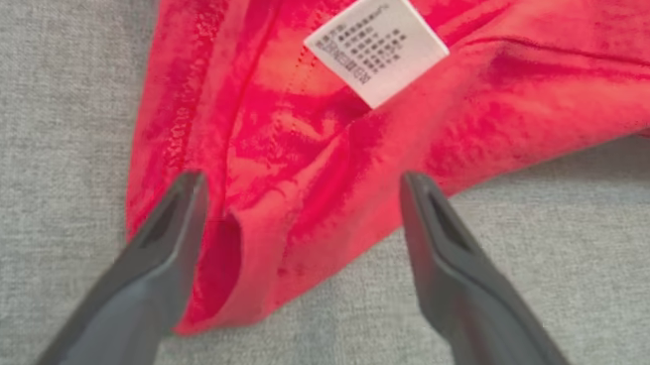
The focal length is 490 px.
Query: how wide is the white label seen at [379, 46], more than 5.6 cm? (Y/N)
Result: N
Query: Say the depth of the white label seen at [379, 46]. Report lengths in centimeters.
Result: 13
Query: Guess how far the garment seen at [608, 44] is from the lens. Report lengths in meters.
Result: 0.15
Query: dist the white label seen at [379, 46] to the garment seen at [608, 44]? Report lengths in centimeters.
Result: 8
